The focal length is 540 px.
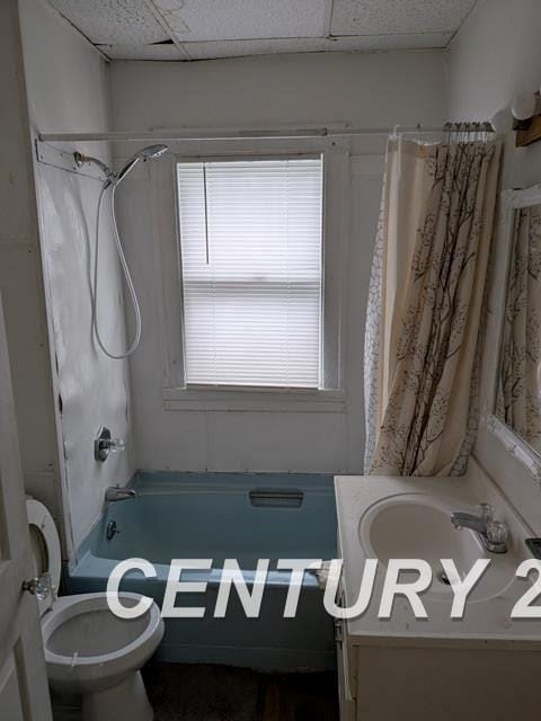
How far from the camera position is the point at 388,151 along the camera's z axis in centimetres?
184

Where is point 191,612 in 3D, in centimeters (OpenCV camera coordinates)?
(-31, 99, 213)

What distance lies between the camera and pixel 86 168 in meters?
2.32

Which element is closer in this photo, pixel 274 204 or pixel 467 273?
pixel 467 273

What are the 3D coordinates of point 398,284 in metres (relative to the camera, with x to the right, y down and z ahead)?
(0.43, -0.26, 1.85)

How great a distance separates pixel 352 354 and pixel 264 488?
814mm

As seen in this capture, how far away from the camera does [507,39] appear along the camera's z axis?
165 cm

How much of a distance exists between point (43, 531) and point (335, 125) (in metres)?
2.09

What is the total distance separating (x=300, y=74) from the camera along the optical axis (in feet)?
8.09

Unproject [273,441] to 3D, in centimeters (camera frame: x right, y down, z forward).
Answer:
(1, 42, 283)

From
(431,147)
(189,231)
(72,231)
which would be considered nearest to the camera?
(431,147)

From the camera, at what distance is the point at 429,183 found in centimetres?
177

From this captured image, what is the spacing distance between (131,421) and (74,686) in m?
1.38

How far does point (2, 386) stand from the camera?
3.48ft

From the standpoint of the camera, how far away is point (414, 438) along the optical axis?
1.95 metres

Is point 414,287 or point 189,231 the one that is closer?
point 414,287

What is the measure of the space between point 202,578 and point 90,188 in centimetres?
170

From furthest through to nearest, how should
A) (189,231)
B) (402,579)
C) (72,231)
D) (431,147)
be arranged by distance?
(189,231) → (72,231) → (431,147) → (402,579)

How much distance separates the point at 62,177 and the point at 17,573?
1.53m

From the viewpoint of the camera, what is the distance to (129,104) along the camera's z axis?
256 cm

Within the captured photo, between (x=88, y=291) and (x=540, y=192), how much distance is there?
176 centimetres

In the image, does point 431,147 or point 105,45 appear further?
point 105,45

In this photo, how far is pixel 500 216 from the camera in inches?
67.1
